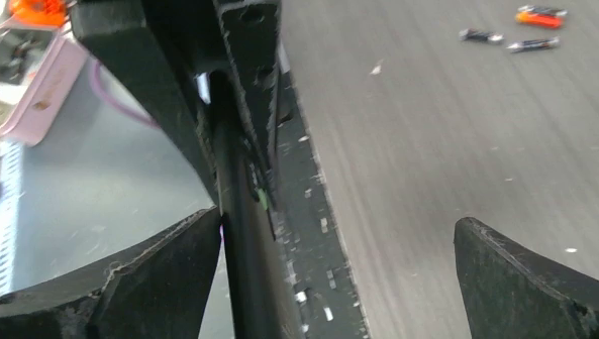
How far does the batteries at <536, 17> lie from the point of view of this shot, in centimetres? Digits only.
42.4

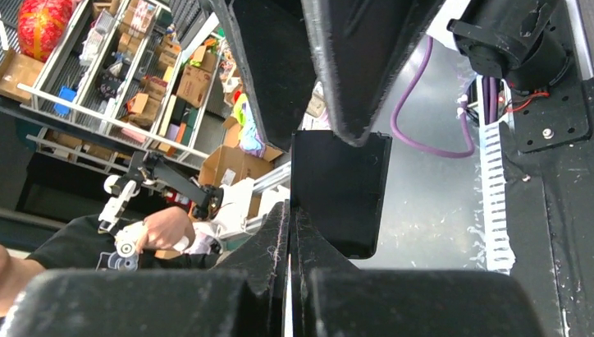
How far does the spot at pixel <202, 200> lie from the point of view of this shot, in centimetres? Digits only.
96.5

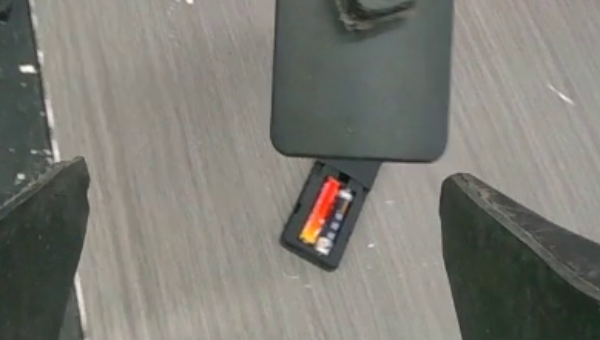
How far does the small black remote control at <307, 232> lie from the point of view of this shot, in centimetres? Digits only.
39.4

